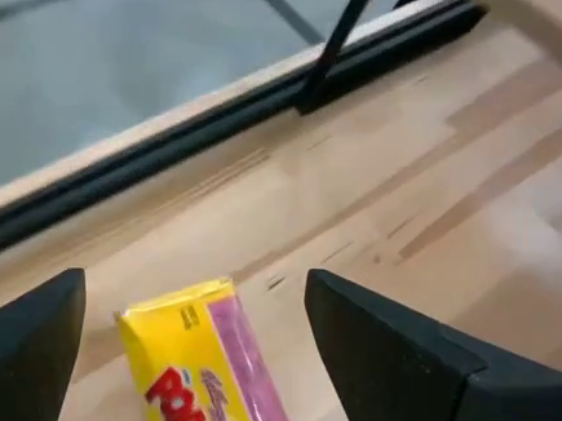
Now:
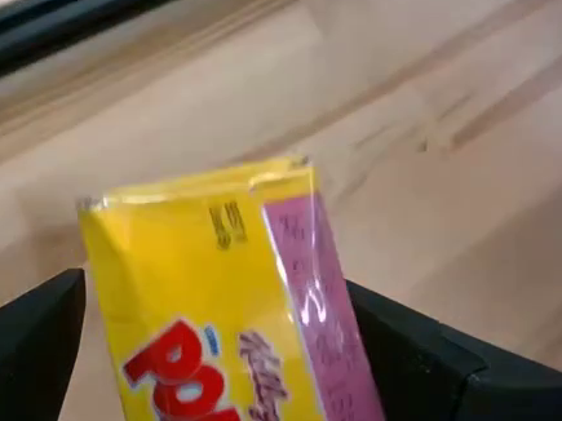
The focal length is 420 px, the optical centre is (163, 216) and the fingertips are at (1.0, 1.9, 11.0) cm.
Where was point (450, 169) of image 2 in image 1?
[401, 275]
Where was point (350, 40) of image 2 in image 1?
[313, 183]
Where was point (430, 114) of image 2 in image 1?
[380, 234]
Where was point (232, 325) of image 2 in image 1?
[196, 367]
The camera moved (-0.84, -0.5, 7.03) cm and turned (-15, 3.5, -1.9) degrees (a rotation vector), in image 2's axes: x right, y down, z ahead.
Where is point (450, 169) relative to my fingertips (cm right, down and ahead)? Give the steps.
In image 1: (401, 275)
Lens distortion: small
Without the rotation = (401, 275) rotated by (15, -3.5, 1.9) degrees = (367, 171)
Parallax in x = 367 - 450 = -83 px
Pixels from centre = 367 - 163 = 204 px
Depth = (focal length * move right - pixels from centre * move ahead) / parallax = (420 * (-0.84) - 204 * 7.03) / (-83) = (-352.8 - 1434.12) / (-83) = -1786.92 / (-83) = 21.5 cm
Right of the camera ≈ 14.9 cm
Down from the camera ≈ -2.4 cm
Offset = (right, down, depth) - fingertips = (14.9, -2.4, 21.5) - (1.0, 1.9, 11.0) = (13.9, -4.3, 10.5) cm
Between the fingers? no
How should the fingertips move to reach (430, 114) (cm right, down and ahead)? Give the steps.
In image 1: (380, 234)
Lens distortion: small
Without the rotation = (380, 234) rotated by (15, -3.5, 1.9) degrees = (354, 130)
Parallax in x = 354 - 430 = -76 px
Pixels from centre = 354 - 163 = 191 px
Depth = (focal length * move right - pixels from centre * move ahead) / parallax = (420 * (-0.84) - 191 * 7.03) / (-76) = (-352.8 - 1342.73) / (-76) = -1695.53 / (-76) = 22.3 cm
Right of the camera ≈ 14.4 cm
Down from the camera ≈ -5.5 cm
Offset = (right, down, depth) - fingertips = (14.4, -5.5, 22.3) - (1.0, 1.9, 11.0) = (13.4, -7.4, 11.3) cm
Between the fingers? no
